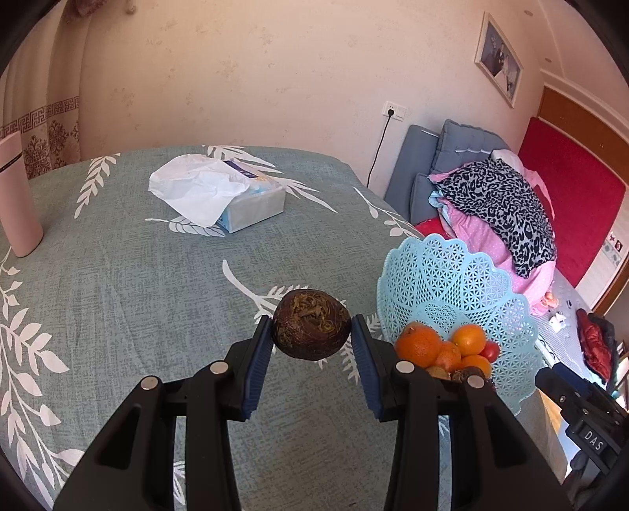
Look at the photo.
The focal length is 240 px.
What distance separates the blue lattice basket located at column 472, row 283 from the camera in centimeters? Around 26.1 centimeters.
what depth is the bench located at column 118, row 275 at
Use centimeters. Around 18.5 centimeters.
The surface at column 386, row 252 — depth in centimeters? Around 32.3 centimeters.
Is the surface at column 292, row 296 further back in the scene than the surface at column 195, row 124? No.
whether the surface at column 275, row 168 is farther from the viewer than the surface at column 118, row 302 Yes.
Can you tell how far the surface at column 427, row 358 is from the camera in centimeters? Around 16.3 centimeters.
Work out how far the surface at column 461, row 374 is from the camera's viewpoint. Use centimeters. Around 15.0 centimeters.
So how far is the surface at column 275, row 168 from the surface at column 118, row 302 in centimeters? Around 35.0 centimeters.
